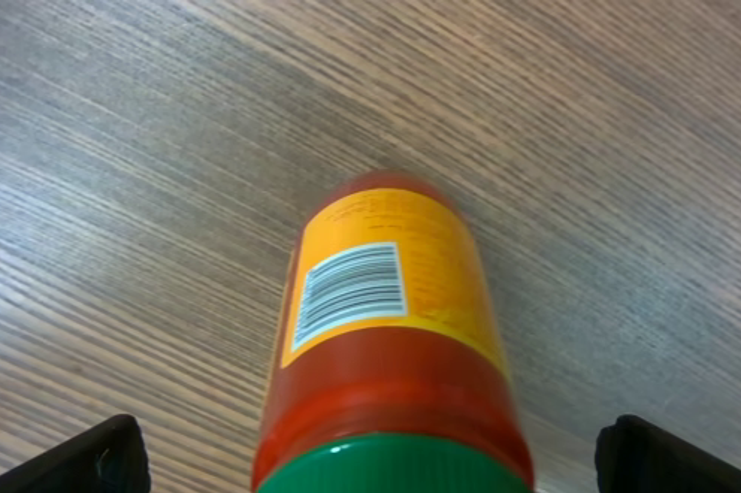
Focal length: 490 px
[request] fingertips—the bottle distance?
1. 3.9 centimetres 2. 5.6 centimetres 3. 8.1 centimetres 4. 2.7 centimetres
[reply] 1
